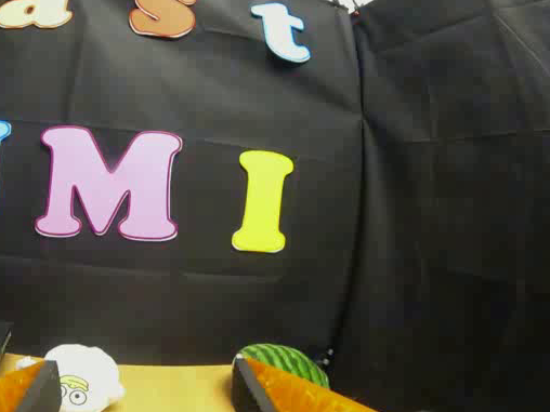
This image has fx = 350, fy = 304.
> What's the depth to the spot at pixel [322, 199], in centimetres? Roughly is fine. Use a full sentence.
The spot at pixel [322, 199] appears at a camera distance of 111 cm.
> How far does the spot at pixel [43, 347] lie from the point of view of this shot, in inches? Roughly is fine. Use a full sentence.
From where the picture was taken, the spot at pixel [43, 347] is about 28 in away.
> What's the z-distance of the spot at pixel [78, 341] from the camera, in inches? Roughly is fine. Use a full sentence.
Measured from the camera, the spot at pixel [78, 341] is 30 in away.
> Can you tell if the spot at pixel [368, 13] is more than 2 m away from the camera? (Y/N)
N
